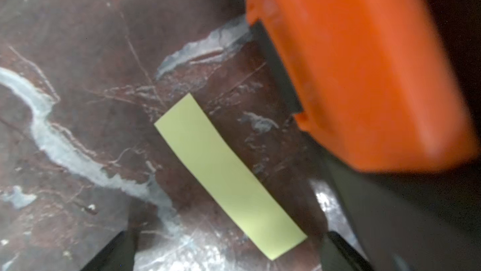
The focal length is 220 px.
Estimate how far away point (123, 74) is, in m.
0.090
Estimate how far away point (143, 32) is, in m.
0.089
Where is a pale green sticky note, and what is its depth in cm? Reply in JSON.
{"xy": [190, 135], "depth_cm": 9.3}
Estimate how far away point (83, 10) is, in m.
0.088
